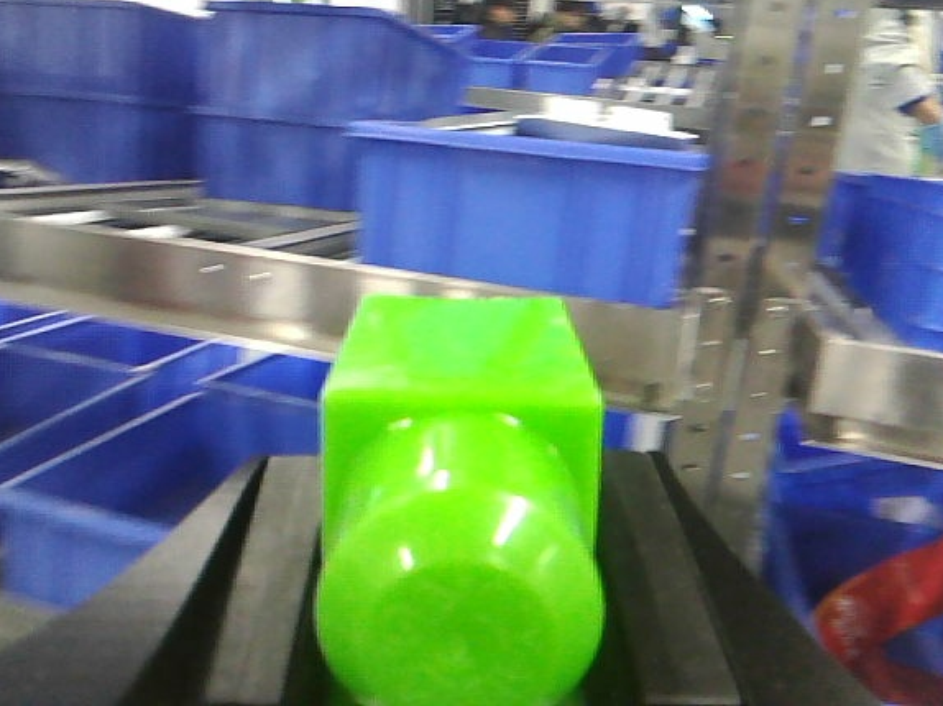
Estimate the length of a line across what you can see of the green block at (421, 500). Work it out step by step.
Actual size: about 3.2 cm
Edge pixels: (322, 500), (598, 500)
Apparent size = 598 - 322 = 276 px
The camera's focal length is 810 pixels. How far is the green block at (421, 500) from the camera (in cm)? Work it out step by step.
Distance = focal length * actual size / apparent size = 810 * 3.2 / 276 = 9.4 cm
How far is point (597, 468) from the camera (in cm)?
9.5
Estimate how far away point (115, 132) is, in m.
1.483
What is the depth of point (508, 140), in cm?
78.7
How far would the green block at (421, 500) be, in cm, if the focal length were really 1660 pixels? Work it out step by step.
Distance = focal length * actual size / apparent size = 1660 * 3.2 / 276 = 19.2 cm
